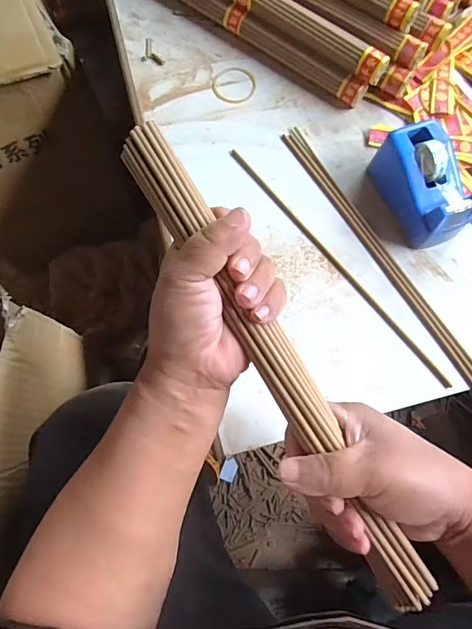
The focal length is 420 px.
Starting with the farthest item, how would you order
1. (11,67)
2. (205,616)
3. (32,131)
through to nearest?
(32,131), (11,67), (205,616)

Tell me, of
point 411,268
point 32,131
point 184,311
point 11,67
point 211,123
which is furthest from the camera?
point 32,131

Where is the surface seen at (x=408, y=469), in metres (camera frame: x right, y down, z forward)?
(0.094, 0.084, 0.228)

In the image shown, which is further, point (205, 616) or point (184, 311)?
point (205, 616)

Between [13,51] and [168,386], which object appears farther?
[13,51]

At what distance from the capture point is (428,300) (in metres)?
0.376

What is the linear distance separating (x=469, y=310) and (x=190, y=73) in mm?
364

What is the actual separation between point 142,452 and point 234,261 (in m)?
0.123

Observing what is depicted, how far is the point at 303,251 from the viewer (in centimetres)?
38.7

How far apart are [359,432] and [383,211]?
0.234 metres

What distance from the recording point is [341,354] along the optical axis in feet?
1.195

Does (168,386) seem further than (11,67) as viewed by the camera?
No

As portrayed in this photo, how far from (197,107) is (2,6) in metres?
0.291

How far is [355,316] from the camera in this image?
1.214 feet

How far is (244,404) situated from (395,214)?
8.77 inches

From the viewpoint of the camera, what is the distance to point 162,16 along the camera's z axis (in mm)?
462

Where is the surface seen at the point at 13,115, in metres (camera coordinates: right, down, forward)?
(-0.279, -0.251, 0.529)

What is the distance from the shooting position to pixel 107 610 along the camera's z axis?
23.5cm

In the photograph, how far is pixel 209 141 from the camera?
16.40 inches

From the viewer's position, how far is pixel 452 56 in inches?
17.48

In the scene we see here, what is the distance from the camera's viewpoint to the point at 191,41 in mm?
453

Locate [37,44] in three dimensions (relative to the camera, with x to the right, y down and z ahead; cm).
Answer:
(-23.1, -31.4, 48.9)

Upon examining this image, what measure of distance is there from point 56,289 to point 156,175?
0.568m
